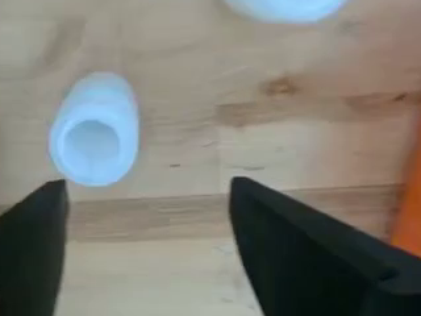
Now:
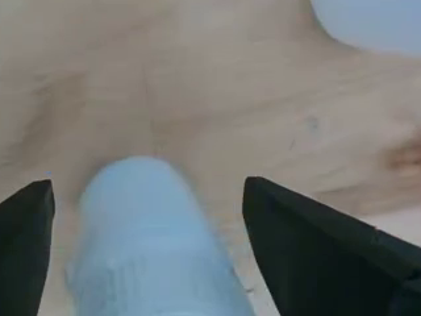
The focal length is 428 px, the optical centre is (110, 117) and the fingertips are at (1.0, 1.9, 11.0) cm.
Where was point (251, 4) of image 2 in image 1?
out of view
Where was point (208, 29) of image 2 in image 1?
out of view
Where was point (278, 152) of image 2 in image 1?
[194, 77]
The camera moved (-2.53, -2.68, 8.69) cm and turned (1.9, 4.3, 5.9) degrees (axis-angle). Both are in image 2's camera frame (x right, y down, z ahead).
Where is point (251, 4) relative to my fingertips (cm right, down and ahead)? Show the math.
Same point in image 1: out of view, so can't triangulate
Estimated depth ≈ 11.6 cm
Right of the camera = (x − centre x) × depth / focal length = (251 − 110) × 11.6 / 428 = 3.8 cm
Down from the camera = (y − centre y) × depth / focal length = (4 − 117) × 11.6 / 428 = -3.1 cm
From the fingertips = (right, down, depth) − fingertips = (3.8, -3.1, 11.6) − (1.0, 1.9, 11.0) = (2.8, -5.0, 0.6) cm
Between the fingers? no
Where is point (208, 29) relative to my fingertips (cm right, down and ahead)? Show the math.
Same point in image 1: out of view, so can't triangulate
Estimated depth ≈ 11.8 cm
Right of the camera = (x − centre x) × depth / focal length = (208 − 110) × 11.8 / 428 = 2.7 cm
Down from the camera = (y − centre y) × depth / focal length = (29 − 117) × 11.8 / 428 = -2.4 cm
From the fingertips = (right, down, depth) − fingertips = (2.7, -2.4, 11.8) − (1.0, 1.9, 11.0) = (1.7, -4.3, 0.8) cm
Between the fingers? no
